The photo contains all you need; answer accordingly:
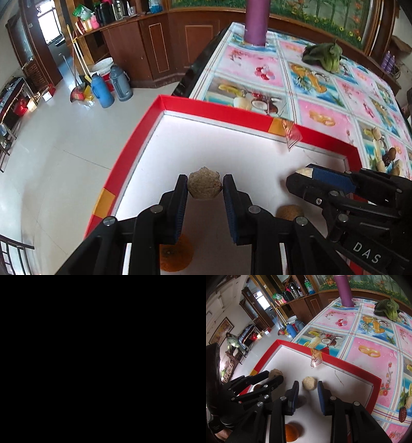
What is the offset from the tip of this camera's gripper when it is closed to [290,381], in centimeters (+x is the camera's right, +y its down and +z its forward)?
(-3.6, 0.3, 2.6)

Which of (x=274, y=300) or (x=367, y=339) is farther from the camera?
(x=274, y=300)

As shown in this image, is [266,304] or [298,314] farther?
[266,304]

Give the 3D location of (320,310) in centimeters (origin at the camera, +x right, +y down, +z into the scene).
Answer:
(21.9, -89.5, 115.2)

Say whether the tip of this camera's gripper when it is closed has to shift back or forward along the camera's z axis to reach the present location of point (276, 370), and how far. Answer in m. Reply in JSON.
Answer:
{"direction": "forward", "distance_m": 0.034}

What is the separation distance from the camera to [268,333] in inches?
107.16

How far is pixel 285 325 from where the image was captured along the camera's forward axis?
1.867 metres

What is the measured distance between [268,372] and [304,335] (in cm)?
14.4

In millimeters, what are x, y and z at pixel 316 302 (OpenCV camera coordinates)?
(146, -982, 1022)

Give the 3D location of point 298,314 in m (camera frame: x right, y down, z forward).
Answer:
(-0.189, -0.946, 1.344)

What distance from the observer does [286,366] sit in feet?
0.597

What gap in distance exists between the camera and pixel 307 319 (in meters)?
1.356

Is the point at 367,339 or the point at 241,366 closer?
the point at 367,339

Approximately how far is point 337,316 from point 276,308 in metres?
1.825

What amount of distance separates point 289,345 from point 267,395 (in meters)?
0.139

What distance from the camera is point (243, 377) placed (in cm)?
13.8

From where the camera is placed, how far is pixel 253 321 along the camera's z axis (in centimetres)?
314.9

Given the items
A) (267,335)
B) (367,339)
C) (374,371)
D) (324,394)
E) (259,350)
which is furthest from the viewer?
(267,335)

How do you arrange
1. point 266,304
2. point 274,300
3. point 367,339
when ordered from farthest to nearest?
point 266,304, point 274,300, point 367,339

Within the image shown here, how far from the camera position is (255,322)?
3.067 meters

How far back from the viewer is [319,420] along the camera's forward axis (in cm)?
9.9

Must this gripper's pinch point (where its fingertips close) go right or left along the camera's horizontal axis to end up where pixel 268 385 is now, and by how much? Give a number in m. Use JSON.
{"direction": "left", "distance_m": 0.068}

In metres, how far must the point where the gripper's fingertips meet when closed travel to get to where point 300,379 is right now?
0.027

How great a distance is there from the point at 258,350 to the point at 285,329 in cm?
116.5

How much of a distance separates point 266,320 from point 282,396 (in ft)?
12.073

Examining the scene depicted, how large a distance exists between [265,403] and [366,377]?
0.139 meters

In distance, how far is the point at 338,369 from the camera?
134 mm
